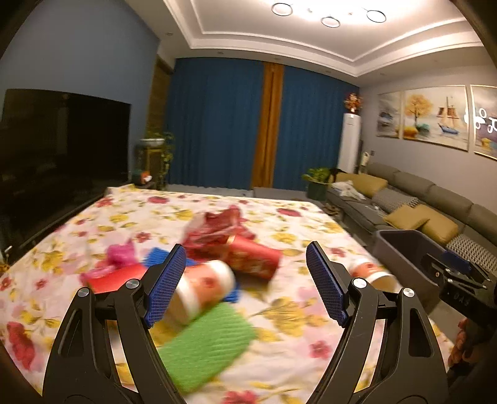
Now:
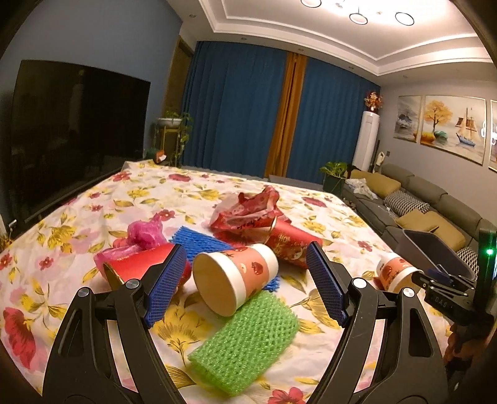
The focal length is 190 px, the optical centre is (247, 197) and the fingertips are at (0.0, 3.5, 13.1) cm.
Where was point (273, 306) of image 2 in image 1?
[228, 316]
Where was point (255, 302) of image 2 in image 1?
[211, 312]
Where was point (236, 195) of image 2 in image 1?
[202, 214]
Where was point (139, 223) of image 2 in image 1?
[114, 247]
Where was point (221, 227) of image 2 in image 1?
[190, 245]
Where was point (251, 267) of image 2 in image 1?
[203, 281]
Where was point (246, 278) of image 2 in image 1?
[198, 292]
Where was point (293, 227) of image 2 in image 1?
[251, 242]
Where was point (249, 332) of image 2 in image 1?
[202, 338]
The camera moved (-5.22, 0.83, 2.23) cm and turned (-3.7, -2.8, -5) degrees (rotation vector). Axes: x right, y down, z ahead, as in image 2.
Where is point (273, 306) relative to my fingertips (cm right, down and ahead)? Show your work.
Match in image 1: (228, 316)
Lens distortion: too large to triangulate
Depth ≈ 17.7 cm
Right of the camera ≈ 2.8 cm
Down from the camera ≈ 11.6 cm
From the fingertips = (right, down, depth) - fingertips = (2.8, 11.6, 17.7) - (0.0, 3.5, 13.1) = (2.8, 8.1, 4.6) cm
If I closed now, would that point be between the fingertips? no
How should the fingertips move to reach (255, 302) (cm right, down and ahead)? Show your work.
Match in image 1: (211, 312)
Lens distortion: too large to triangulate
Depth ≈ 17.8 cm
Right of the camera ≈ 0.9 cm
Down from the camera ≈ 11.0 cm
From the fingertips = (right, down, depth) - fingertips = (0.9, 11.0, 17.8) - (0.0, 3.5, 13.1) = (0.9, 7.5, 4.7) cm
If I closed now, would that point be between the fingertips? no
